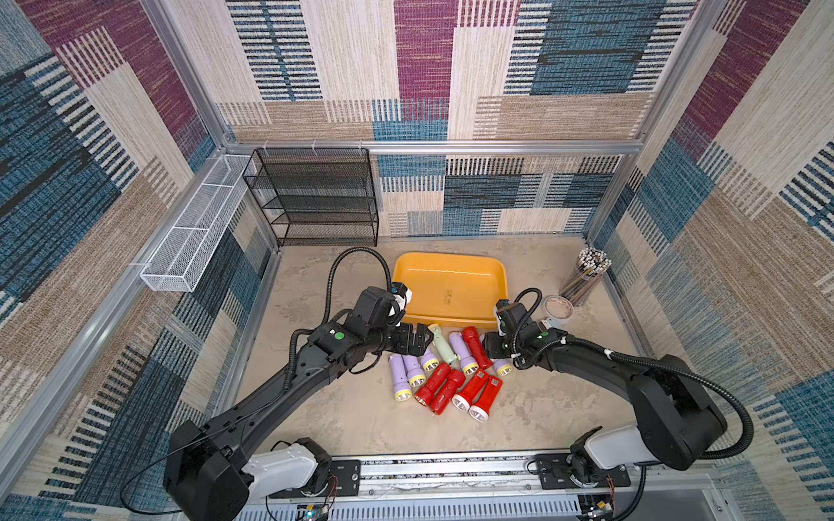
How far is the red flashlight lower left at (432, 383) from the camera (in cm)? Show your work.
Edges: (419, 403), (445, 363)
Real span ≈ 12.3 cm
Span in pixels = √((445 - 419)² + (403 - 363)²) = 48 px
Focal length ≈ 330 px
Distance from the camera = focal length · real span / span in pixels = 330 · 12.3 / 48 = 84.6 cm
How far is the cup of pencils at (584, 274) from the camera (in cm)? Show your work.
Edges: (566, 300), (601, 249)
Real span ≈ 18.5 cm
Span in pixels = √((601 - 566)² + (300 - 249)²) = 62 px
Distance from the camera = focal length · real span / span in pixels = 330 · 18.5 / 62 = 98.5 cm
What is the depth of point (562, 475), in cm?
74.1
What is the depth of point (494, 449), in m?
0.785
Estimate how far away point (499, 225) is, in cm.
123.3
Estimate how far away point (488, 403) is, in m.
0.833
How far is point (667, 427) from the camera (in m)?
0.432
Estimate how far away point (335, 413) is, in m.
0.847
